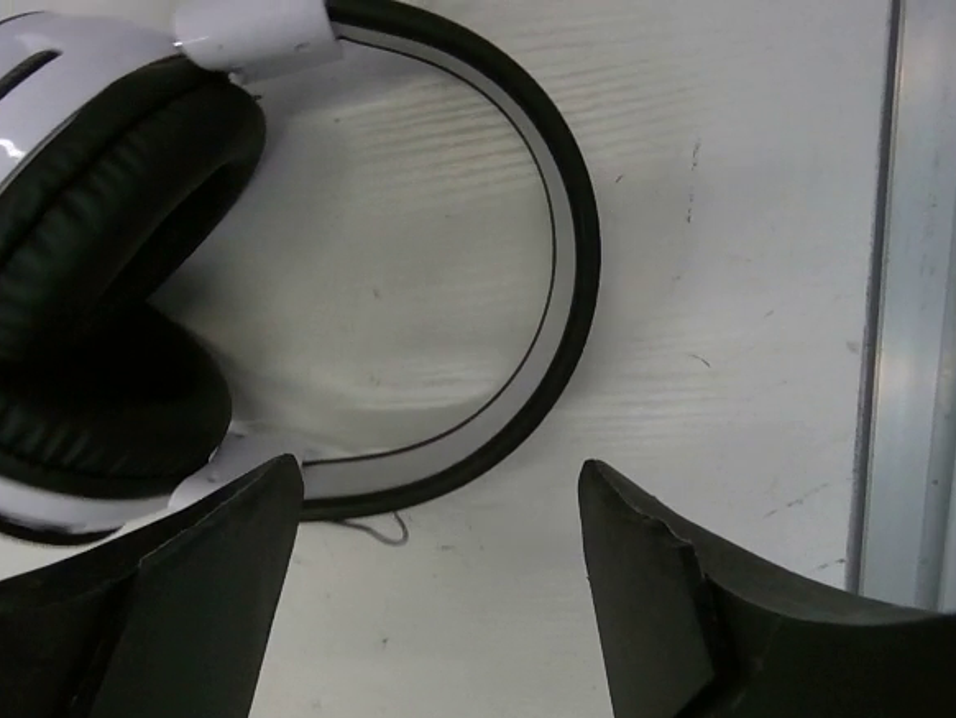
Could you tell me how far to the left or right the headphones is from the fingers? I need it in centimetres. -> 7.1 to the left
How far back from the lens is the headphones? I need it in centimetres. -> 13.5
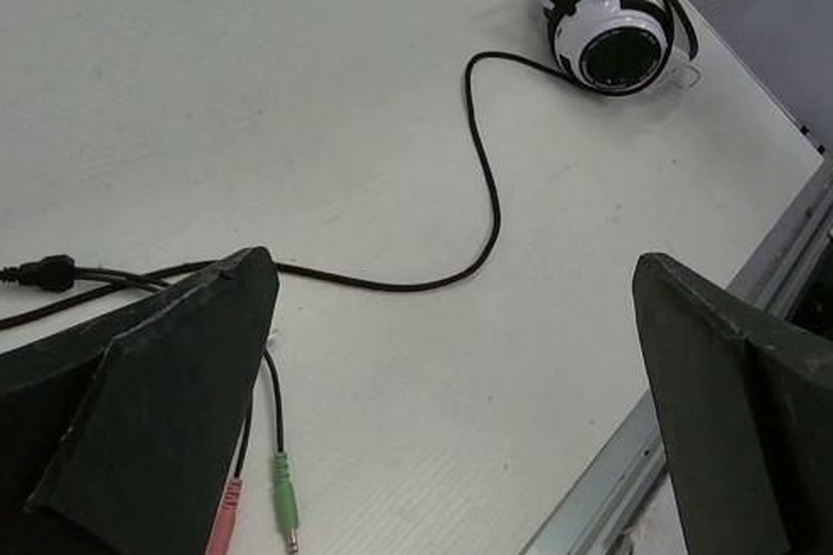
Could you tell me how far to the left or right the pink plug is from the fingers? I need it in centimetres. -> 10.3 to the left
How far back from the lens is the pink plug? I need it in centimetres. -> 28.2
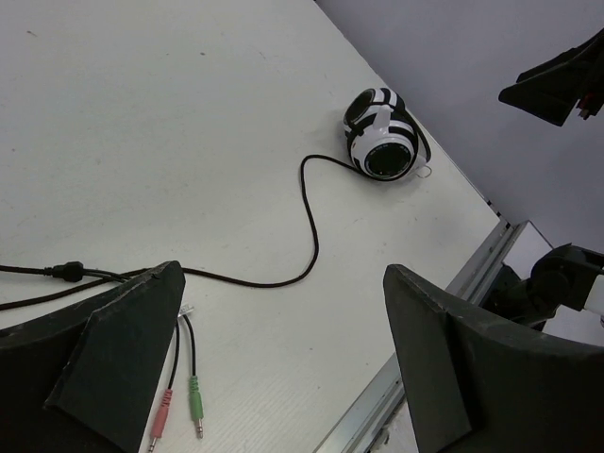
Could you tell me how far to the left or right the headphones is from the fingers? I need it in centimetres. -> 12.6 to the right
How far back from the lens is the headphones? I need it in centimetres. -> 50.7
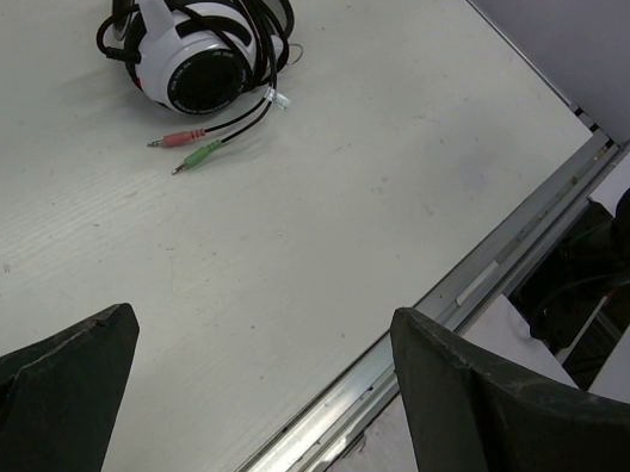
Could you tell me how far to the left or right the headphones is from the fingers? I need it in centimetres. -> 4.9 to the left
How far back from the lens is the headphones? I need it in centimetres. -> 33.3
